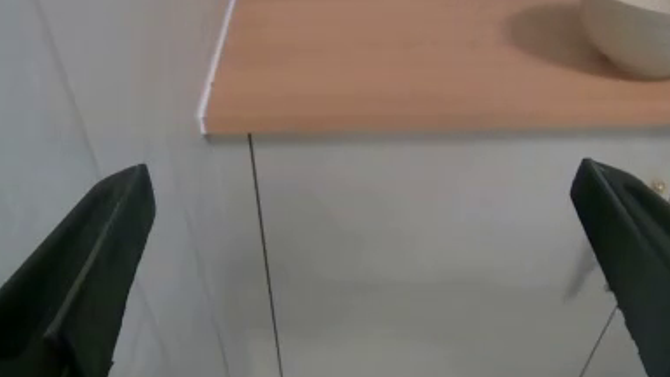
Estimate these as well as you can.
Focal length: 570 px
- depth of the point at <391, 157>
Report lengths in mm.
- Approximately 464 mm.
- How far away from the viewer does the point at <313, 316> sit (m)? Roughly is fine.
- 0.62 m, roughly.
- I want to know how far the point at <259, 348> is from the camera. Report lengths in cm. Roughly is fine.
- 66 cm, roughly.
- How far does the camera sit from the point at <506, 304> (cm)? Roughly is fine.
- 62 cm or so.
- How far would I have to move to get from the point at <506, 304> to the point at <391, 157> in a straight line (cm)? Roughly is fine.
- About 26 cm.
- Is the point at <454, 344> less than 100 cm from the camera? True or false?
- true
